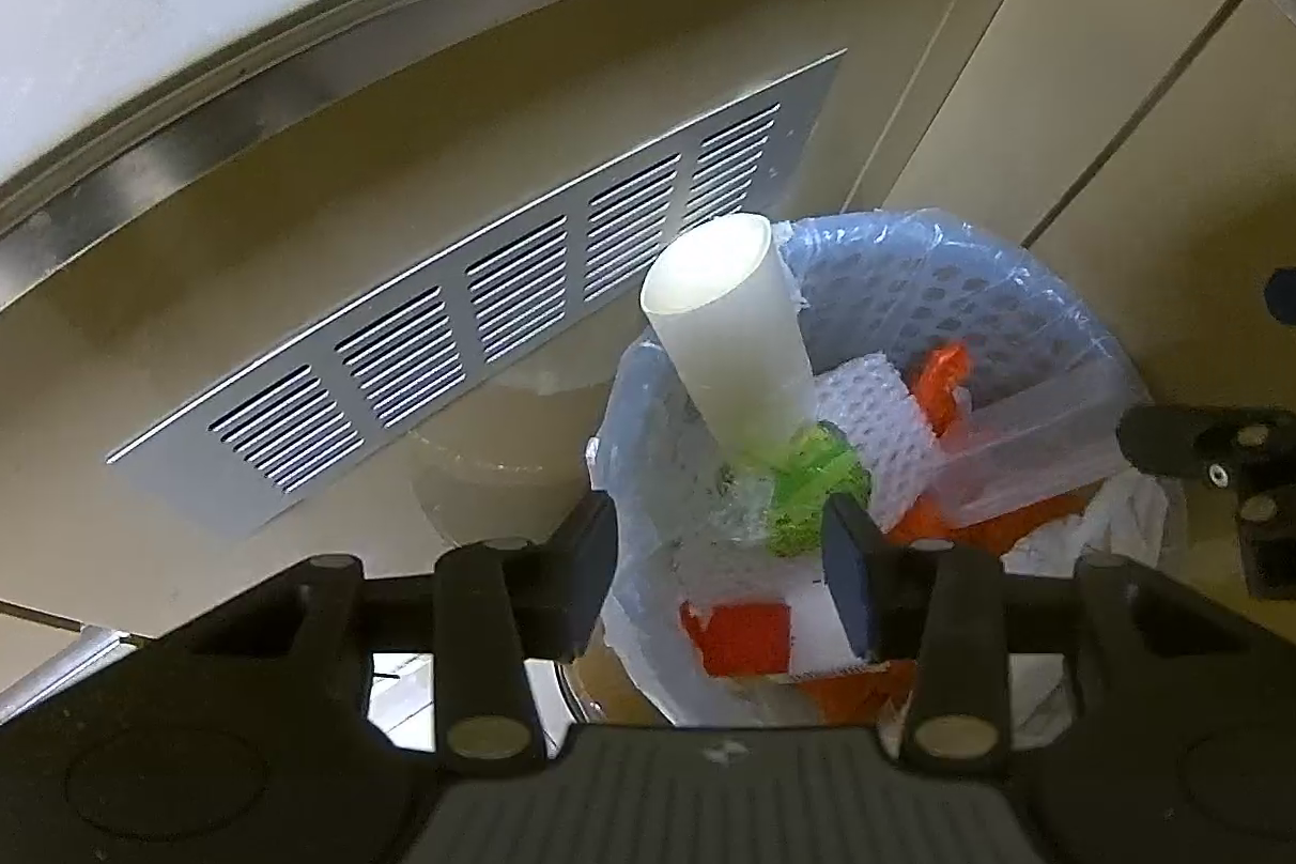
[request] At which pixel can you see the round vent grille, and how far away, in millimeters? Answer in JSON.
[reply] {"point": null, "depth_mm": null}
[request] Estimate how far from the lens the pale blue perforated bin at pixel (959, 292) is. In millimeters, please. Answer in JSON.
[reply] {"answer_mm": 355}
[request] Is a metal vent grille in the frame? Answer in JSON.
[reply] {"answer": true}
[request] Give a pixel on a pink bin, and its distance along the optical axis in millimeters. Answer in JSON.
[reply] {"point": null, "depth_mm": null}
